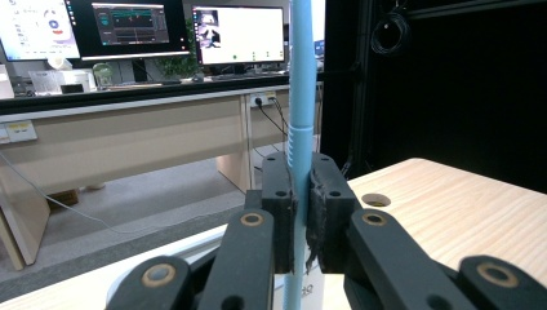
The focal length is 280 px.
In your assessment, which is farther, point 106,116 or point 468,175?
point 106,116

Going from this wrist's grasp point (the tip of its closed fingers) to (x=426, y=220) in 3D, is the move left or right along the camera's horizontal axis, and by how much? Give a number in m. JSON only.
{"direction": "right", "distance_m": 0.231}

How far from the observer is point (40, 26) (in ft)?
10.066

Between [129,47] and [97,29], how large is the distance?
0.578 feet

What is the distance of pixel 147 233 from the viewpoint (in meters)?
1.532

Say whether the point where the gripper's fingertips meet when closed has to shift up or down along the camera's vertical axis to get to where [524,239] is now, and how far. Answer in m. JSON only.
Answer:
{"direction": "down", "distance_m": 0.109}

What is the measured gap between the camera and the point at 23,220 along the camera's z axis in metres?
1.305

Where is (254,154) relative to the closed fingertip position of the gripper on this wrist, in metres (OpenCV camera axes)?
(-0.155, -0.016, 2.083)

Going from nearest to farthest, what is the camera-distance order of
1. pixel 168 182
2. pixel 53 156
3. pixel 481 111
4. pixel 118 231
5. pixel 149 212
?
pixel 481 111
pixel 53 156
pixel 118 231
pixel 149 212
pixel 168 182

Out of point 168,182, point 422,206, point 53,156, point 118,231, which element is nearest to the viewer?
point 422,206

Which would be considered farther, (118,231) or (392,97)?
(118,231)

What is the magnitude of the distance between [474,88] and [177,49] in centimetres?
162.2

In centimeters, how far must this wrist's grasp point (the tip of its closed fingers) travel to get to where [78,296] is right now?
35.2

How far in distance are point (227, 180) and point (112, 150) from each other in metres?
0.925

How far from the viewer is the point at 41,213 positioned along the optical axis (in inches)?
62.08

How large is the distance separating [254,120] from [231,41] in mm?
564

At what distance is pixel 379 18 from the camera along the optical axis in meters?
1.260

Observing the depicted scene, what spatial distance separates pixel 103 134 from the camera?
129.3 cm

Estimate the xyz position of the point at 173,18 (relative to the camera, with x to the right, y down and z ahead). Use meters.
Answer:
(-0.616, -0.843, 1.718)

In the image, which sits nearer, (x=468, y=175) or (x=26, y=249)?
(x=468, y=175)

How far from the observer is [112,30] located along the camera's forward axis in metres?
1.588

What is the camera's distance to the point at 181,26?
1755 millimetres

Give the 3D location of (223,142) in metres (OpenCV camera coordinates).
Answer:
(-0.292, -0.075, 1.652)

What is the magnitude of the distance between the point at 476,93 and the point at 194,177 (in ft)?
6.062

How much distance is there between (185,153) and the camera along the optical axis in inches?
60.82

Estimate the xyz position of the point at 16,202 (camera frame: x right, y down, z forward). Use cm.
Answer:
(-111.2, 20.1, 120.1)

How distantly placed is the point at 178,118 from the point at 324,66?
78.8 centimetres
